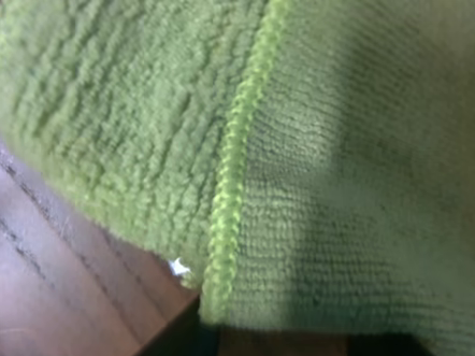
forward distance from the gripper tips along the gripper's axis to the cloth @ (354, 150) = 18 mm
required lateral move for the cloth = right
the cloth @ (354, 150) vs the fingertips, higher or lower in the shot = higher
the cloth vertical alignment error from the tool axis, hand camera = 43 mm up
